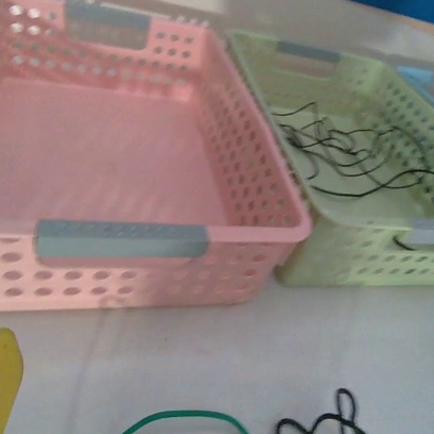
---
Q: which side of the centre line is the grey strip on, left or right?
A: left
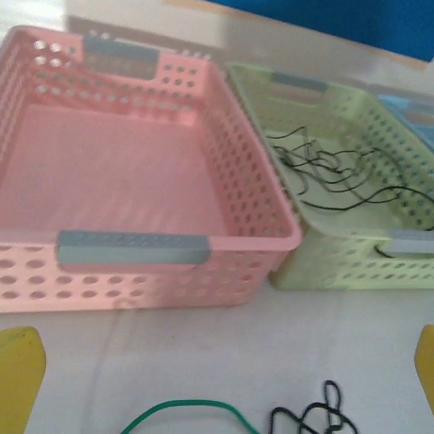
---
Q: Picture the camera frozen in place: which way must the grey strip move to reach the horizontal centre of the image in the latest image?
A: right
